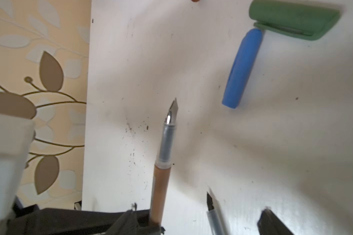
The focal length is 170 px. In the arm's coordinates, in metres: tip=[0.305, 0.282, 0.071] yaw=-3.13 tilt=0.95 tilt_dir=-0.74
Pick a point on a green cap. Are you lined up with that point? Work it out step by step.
Green cap: pixel (292, 19)
Going straight down, the gripper lands at: (248, 196)
Gap right in the picture: about 0.045 m
Gap up in the picture: about 0.112 m
Picture right, in the arm's axes = (cos(yaw), sin(yaw)) = (cos(-3.13), sin(-3.13)) = (-1.000, -0.012)
Picture up, in the arm's axes = (-sin(yaw), cos(yaw)) = (0.012, -1.000)
Move = gap right * picture right + gap up * picture up = 0.045 * (-1.000, -0.012) + 0.112 * (0.012, -1.000) = (-0.044, -0.113) m
Target = tip + move = (0.305, 0.282) + (-0.044, -0.113) = (0.261, 0.169) m
Distance to move = sqrt((-0.044)^2 + (-0.113)^2) = 0.121 m
Lined up (within 0.02 m)? 0.121 >= 0.02, so no
